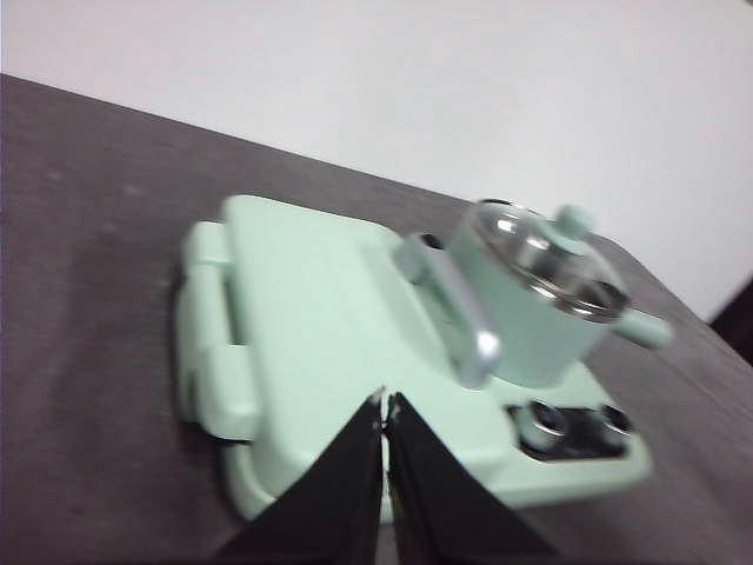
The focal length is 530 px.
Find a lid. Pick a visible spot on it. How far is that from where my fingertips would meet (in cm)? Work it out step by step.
Where the fingertips would meet: at (389, 411), depth ≈ 12.3 cm
Lid: at (547, 253), depth ≈ 44.1 cm
Forward = object depth − fingertip depth = 44.1 − 12.3 = 31.8 cm
Right of the fingertips ≈ 13.3 cm
Down from the fingertips ≈ -5.4 cm
Straight-line distance = √(forward² + right² + down²) = √(31.8² + 13.3² + (-5.4)²) = 34.9 cm
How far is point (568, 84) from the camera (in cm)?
84.7
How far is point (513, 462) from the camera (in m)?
0.362
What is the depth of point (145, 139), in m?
0.603
